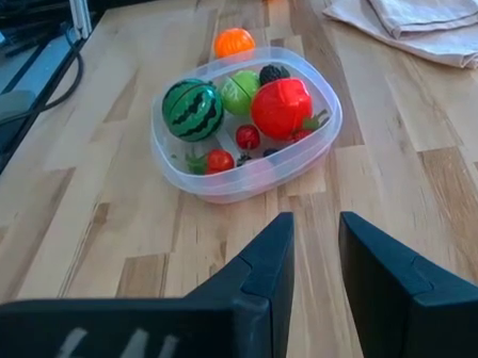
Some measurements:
In this picture, how far from the camera is the green apple @ <240, 86>?
Options: 32.8 cm | 21.7 cm

32.8 cm

What is the Euclidean distance from the gripper fingertips to the striped melon @ <192, 102>?
Options: 23.2 cm | 34.4 cm

23.2 cm

In the end effector frame, what up/down move lines me up with the green apple @ <240, 86> in centimetres?

up 1.3 cm

If the jaws kept going straight ahead, would they pass within 3.2 cm of the tupperware @ <228, 186>?
Options: Yes | No

No

would 30 cm of forward travel leave the gripper short of the tupperware @ <228, 186>
Options: No | Yes

No

From the wrist camera, does the green apple @ <240, 86> show up left or right of the gripper?
Options: right | left

left

